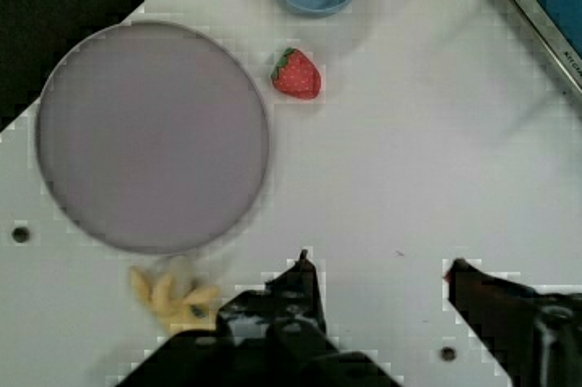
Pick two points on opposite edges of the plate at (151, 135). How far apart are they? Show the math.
Physical span: about 23.8 cm
Edge pixels: (36, 137), (268, 137)
Span in pixels = 268 - 36 = 232 px
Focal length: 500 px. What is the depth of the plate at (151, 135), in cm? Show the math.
Distance = focal length * physical span / span in pixels = 500 * 23.8 / 232 = 51.3 cm
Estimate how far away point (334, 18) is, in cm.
56.3
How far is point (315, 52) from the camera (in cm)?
56.2
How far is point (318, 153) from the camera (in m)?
0.560
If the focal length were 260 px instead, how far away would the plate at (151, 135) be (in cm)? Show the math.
Distance = focal length * physical span / span in pixels = 260 * 23.8 / 232 = 26.7 cm
